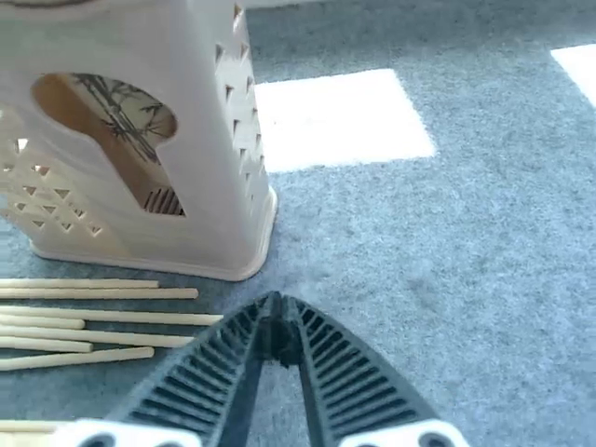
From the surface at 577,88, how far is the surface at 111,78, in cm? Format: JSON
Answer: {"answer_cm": 34.3}
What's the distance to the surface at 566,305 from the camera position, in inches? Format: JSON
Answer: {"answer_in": 8.9}
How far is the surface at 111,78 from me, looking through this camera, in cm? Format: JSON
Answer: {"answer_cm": 13.0}
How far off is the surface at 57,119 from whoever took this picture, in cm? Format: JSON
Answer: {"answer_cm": 14.8}
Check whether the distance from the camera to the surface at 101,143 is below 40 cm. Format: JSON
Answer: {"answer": true}
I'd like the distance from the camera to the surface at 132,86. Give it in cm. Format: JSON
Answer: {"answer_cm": 13.1}
